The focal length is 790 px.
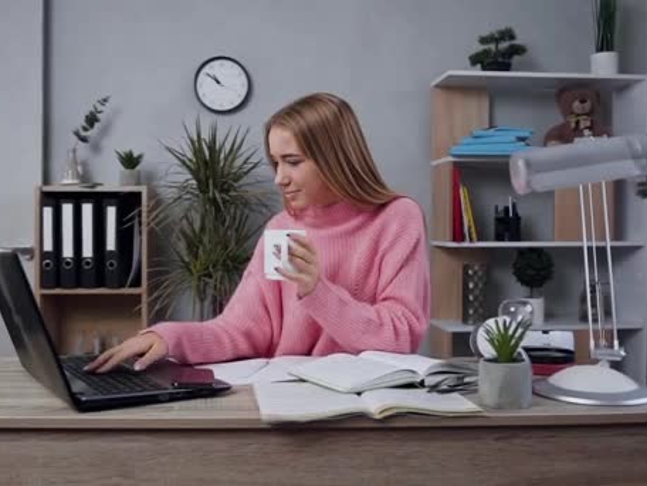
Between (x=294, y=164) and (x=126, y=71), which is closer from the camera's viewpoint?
(x=294, y=164)

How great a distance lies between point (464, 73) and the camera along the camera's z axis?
10.7ft

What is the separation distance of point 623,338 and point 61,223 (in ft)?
7.90

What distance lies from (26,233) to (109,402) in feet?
7.82

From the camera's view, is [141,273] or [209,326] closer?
[209,326]

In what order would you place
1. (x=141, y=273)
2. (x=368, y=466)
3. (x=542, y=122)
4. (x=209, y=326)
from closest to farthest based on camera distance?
1. (x=368, y=466)
2. (x=209, y=326)
3. (x=141, y=273)
4. (x=542, y=122)

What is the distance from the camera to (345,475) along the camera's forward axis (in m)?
1.13

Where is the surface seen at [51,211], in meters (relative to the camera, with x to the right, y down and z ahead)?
(-1.04, -0.12, 2.99)

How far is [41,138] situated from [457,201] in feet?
5.80

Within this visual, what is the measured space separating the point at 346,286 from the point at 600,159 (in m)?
0.73

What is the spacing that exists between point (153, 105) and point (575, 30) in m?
1.98

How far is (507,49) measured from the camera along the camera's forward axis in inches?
135

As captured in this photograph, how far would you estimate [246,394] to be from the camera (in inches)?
49.3

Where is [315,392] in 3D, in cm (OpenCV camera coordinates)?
(-1, 23, 122)

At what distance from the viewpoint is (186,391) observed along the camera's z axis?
121 cm

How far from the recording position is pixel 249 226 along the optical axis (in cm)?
348

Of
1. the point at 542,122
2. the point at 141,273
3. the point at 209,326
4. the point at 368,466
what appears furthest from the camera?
the point at 542,122

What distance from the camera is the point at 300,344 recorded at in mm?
1744

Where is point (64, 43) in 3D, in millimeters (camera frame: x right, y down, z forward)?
(-1125, -867, 3395)

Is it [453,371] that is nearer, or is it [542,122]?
[453,371]

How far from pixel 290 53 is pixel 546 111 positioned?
1.22 metres

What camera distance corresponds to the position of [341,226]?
184cm

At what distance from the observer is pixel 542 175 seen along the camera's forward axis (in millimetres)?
1149
